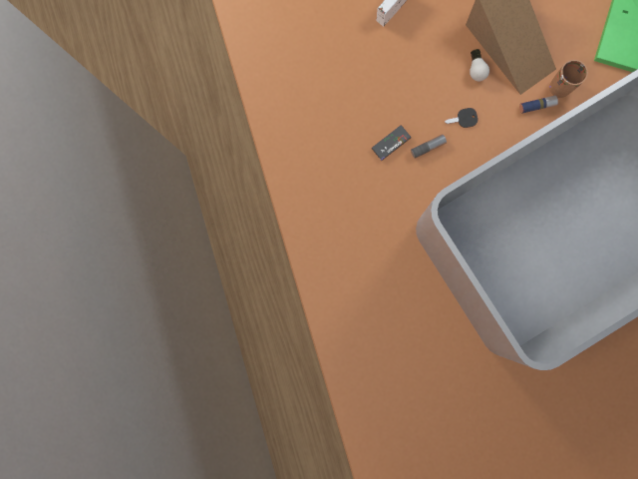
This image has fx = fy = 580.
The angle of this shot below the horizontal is 83°.
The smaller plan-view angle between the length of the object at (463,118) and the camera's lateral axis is 10°.
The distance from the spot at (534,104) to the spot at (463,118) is 0.100 m.
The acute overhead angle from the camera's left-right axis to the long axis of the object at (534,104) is 13°.
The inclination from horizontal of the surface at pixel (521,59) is 33°.
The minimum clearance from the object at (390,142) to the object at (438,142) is 0.013 m.
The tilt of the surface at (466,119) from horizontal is 0°.
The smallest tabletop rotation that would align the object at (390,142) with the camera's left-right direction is 38°.
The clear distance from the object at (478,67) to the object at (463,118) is 0.038 m.
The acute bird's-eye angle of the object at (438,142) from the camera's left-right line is 26°.
